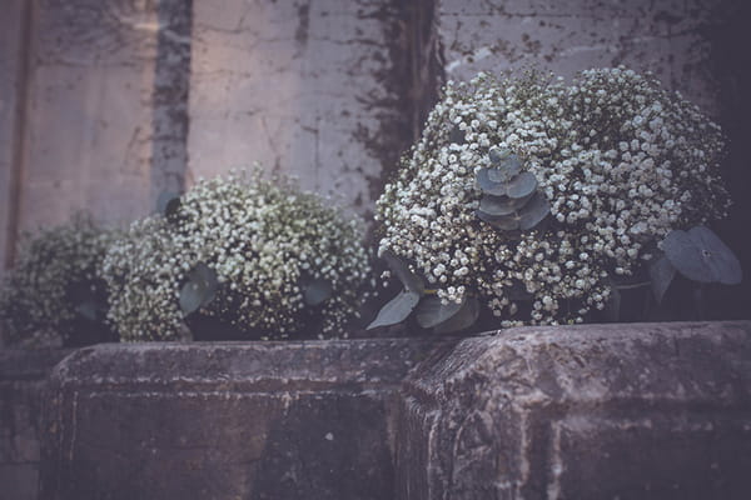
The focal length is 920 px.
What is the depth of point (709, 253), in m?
0.628
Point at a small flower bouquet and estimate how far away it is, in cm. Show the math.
Pixel: (551, 200)
Edges: (381, 240), (721, 158)
Span in pixels = sqrt((721 - 381)^2 + (240 - 158)^2) = 350 px
Actual span ≈ 25.7 cm
Distance = focal length * actual span / span in pixels = 920 * 25.7 / 350 = 67.6 cm
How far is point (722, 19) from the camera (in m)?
0.890
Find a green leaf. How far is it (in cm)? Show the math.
Pixel: (702, 256)
Edges: (665, 238), (741, 276)
Span in pixels = sqrt((741 - 665)^2 + (276 - 238)^2) = 85 px
Actual span ≈ 5.8 cm
Distance = focal length * actual span / span in pixels = 920 * 5.8 / 85 = 62.8 cm
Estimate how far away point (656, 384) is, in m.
0.531
